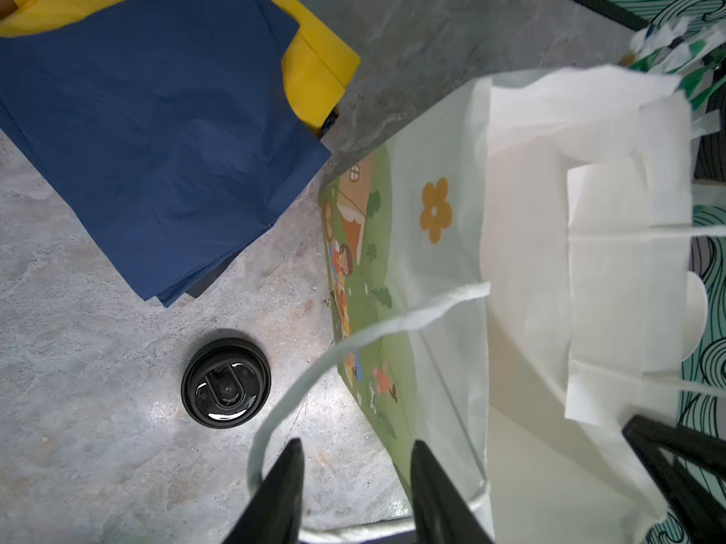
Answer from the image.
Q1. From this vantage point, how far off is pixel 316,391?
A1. It's 37.2 centimetres away.

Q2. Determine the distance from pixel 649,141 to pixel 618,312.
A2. 8.6 centimetres or so.

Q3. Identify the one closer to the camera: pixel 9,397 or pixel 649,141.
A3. Pixel 649,141 is nearer the lens.

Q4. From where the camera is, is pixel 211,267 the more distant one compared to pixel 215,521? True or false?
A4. False.

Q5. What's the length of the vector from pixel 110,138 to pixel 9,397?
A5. Around 25.4 centimetres, point to point.

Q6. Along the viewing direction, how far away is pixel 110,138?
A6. The camera is 23.1 centimetres from pixel 110,138.

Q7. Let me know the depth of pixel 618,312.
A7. Somewhere near 18.0 centimetres.

